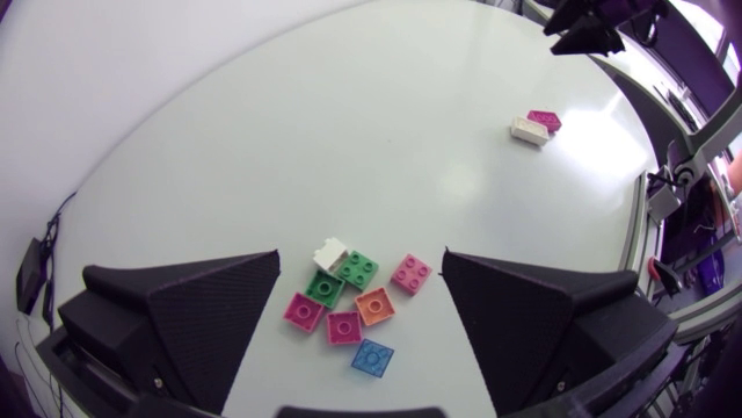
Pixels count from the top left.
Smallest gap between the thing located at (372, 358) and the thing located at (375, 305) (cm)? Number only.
1.5
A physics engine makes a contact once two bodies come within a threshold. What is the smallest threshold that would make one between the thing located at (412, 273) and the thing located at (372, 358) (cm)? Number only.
5.9
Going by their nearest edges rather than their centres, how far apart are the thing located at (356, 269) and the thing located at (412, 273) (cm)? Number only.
1.7
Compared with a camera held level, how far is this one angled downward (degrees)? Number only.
63
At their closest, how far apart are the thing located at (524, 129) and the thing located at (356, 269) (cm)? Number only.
29.4
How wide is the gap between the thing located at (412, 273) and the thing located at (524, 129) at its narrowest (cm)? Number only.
26.0
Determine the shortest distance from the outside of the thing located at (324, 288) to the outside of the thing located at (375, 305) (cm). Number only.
1.6
